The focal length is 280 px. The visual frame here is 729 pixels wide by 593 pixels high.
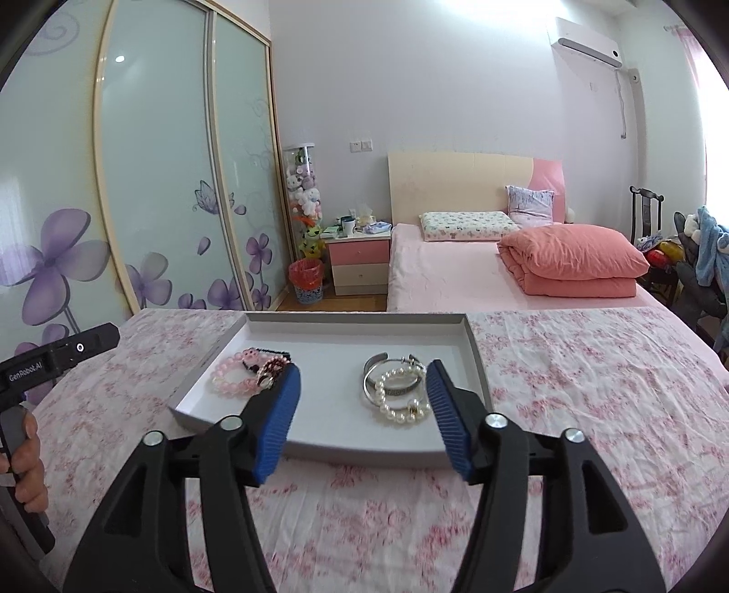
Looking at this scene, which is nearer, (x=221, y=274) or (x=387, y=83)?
(x=221, y=274)

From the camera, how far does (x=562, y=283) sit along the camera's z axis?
95.4 centimetres

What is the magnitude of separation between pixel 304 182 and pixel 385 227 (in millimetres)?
703

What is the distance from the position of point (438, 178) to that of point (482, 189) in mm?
354

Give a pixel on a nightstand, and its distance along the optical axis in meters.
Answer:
(360,264), 2.027 meters

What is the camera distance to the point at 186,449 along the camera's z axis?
0.202ft

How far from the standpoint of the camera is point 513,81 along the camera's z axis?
5.029 ft

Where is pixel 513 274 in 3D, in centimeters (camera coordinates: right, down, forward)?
(72.0, -10.2, 122.0)

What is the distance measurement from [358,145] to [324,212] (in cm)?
62.4

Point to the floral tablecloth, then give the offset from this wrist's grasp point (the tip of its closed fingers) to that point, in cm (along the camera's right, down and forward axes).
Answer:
[592, 388], offset (26.5, 7.1, 10.4)

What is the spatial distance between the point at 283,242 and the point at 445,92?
1.805m

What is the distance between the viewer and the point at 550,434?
7.97 inches

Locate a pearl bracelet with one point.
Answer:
(403, 403)

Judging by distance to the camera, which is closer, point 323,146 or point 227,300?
point 227,300

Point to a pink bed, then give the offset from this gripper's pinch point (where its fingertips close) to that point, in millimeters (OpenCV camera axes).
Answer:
(456,273), offset (439, -142, 1155)

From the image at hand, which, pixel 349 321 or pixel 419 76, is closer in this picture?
pixel 349 321

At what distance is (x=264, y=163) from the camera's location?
1838 millimetres

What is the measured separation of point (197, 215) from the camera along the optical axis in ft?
4.004

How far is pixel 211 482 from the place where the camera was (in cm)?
4.9

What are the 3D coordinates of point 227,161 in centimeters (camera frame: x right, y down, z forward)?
(-81.2, -80.0, 139.1)

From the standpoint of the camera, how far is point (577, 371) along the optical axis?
26.4cm

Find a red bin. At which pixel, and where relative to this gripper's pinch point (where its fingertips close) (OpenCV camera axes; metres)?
(308, 281), offset (-0.402, -0.144, 1.875)
